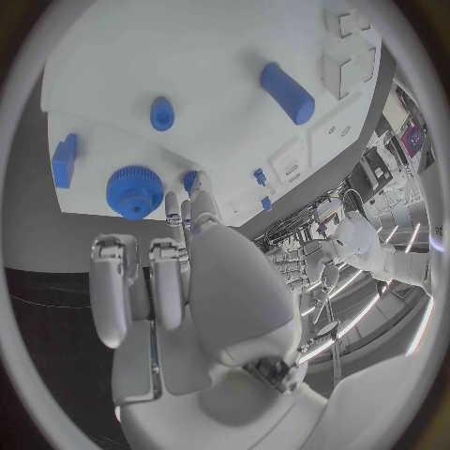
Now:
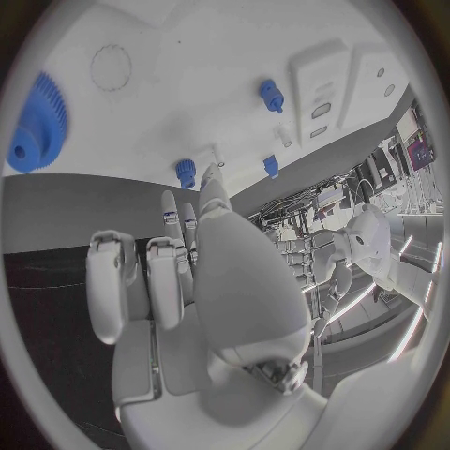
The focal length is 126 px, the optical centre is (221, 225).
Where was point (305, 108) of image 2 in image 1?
[280, 173]
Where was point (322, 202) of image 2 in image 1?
[321, 215]
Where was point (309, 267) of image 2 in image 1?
[304, 271]
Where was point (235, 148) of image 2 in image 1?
[242, 199]
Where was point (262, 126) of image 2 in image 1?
[257, 186]
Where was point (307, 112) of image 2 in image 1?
[283, 174]
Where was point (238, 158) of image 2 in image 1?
[244, 204]
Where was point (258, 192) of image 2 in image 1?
[260, 219]
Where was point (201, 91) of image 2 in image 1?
[225, 181]
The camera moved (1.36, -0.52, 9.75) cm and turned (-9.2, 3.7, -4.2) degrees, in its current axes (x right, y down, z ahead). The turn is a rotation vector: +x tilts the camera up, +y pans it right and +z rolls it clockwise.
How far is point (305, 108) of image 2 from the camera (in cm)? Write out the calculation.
In image 1: (280, 173)
Lens distortion: too large to triangulate
Depth by eye ≈ 8.0 cm
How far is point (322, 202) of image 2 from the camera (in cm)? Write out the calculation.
In image 1: (321, 215)
Lens distortion: too large to triangulate
Depth by eye ≈ 68.4 cm
